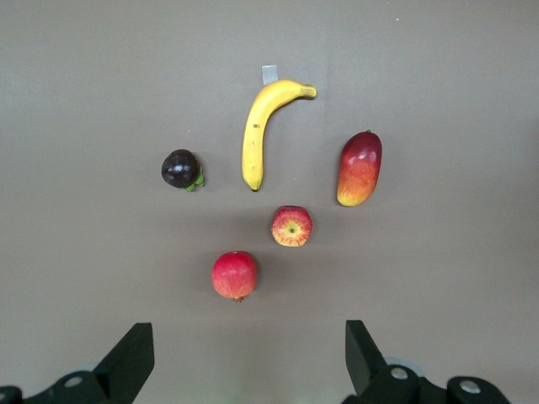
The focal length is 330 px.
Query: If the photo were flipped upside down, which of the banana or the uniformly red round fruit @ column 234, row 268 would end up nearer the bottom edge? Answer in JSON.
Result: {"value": "the banana"}
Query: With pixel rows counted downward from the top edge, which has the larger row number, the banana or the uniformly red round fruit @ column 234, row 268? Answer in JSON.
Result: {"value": "the uniformly red round fruit"}
